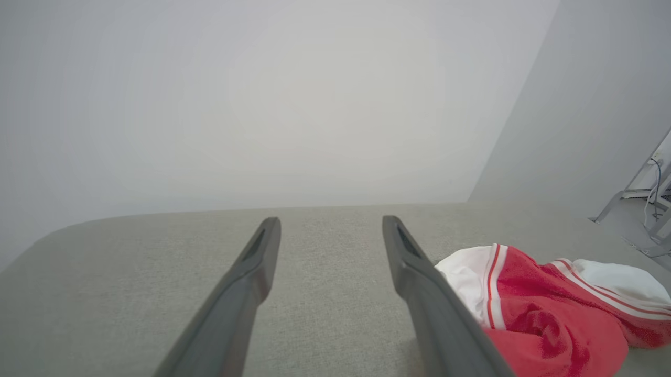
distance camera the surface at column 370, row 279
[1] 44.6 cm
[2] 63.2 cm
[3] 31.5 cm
3
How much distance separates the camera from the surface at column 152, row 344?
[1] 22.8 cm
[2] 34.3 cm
1
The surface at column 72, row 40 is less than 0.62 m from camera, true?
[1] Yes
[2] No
1
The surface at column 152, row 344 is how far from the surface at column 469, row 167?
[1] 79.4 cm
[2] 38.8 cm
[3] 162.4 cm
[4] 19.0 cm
1
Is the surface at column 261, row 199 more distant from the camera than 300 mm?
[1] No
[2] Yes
2
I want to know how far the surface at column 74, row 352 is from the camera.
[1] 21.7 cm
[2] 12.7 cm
1
